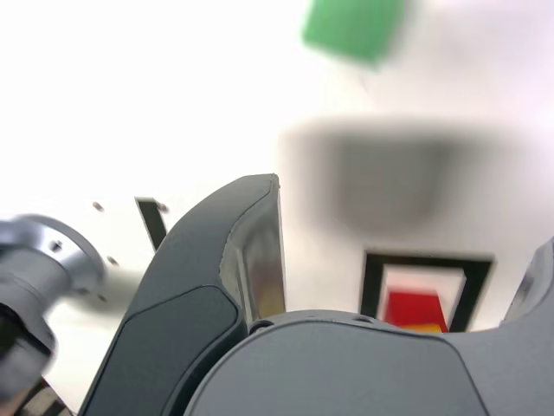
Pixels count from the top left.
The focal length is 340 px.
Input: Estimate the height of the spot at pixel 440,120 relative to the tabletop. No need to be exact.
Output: Approximately 0 cm.
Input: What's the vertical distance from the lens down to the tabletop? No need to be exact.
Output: Approximately 21 cm.
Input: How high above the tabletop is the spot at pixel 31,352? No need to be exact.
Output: Approximately 9 cm.
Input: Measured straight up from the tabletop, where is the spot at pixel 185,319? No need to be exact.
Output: Approximately 17 cm.
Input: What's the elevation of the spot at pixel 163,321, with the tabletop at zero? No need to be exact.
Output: Approximately 18 cm.
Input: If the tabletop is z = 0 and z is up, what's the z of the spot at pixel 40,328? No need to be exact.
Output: Approximately 7 cm.
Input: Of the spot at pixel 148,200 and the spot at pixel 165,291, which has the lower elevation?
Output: The spot at pixel 148,200.
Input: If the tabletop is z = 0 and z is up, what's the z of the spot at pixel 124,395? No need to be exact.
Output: Approximately 19 cm.
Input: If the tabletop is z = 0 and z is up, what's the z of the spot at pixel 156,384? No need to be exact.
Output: Approximately 19 cm.
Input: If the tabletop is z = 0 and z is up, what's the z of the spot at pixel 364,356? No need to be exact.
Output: Approximately 18 cm.
